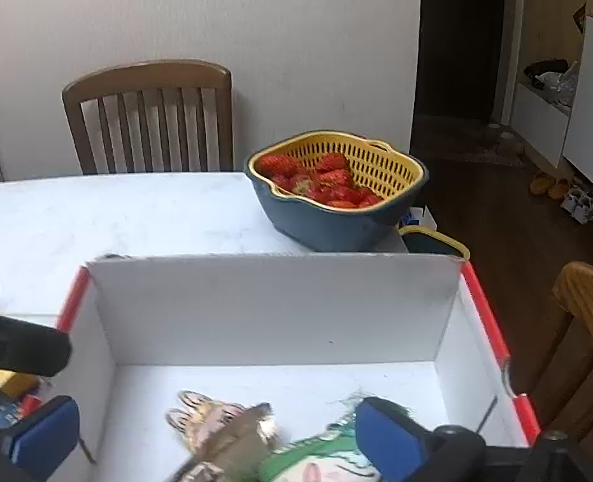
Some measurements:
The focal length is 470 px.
Does the camera see the point at column 441, row 110 from a shorter distance than the point at column 532, row 172?
no
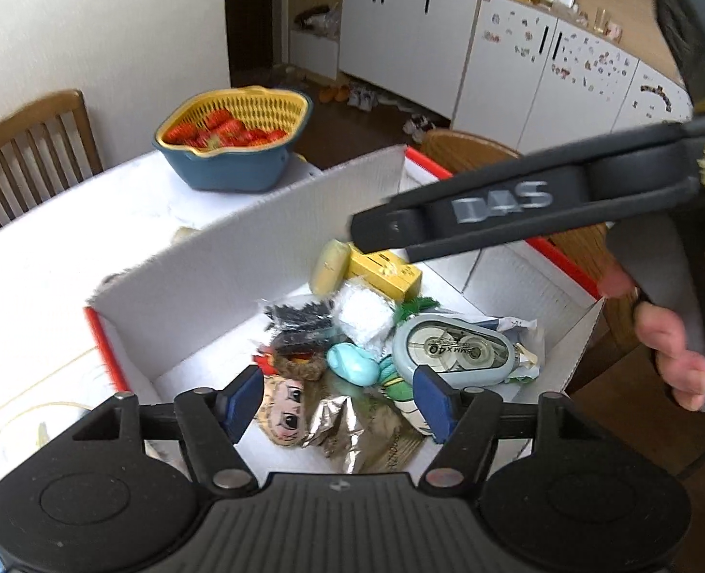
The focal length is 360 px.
Does the camera see the point at column 45, row 148 from a shorter distance than the point at column 374, row 363?
no
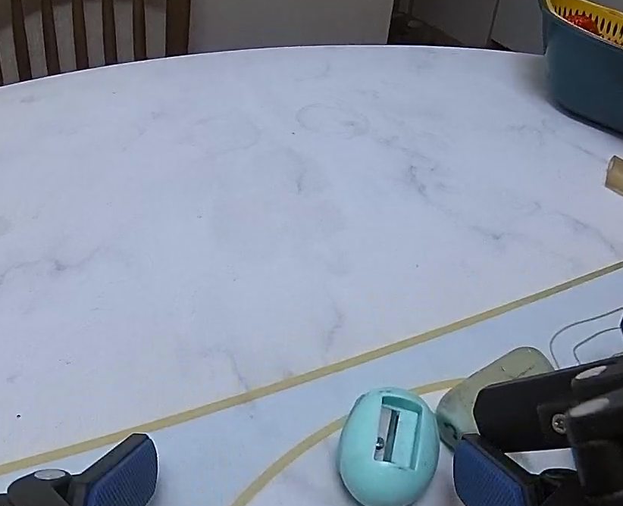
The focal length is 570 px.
Does the camera see the point at column 571, row 62 from a shorter distance than the point at column 2, row 348?
no
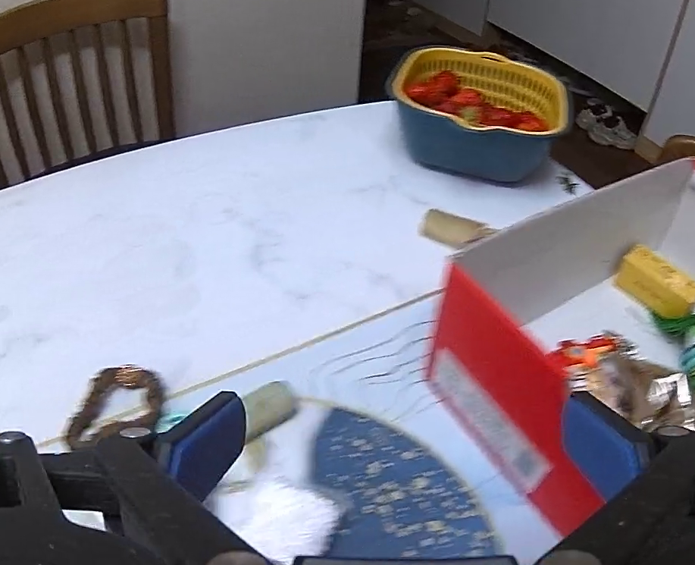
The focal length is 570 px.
Does the camera see the point at column 567, row 523 from a shorter distance than the point at column 117, row 398?
yes
